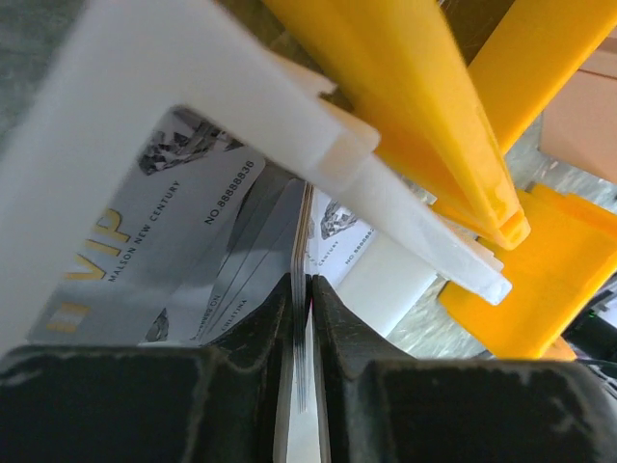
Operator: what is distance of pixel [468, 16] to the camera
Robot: I'd estimate 14.8 centimeters.
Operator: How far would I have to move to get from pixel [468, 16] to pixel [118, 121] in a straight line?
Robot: Around 15.6 centimeters, point to point.
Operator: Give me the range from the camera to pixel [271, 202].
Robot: 14.4 centimeters or so.
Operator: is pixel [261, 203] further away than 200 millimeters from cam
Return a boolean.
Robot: false
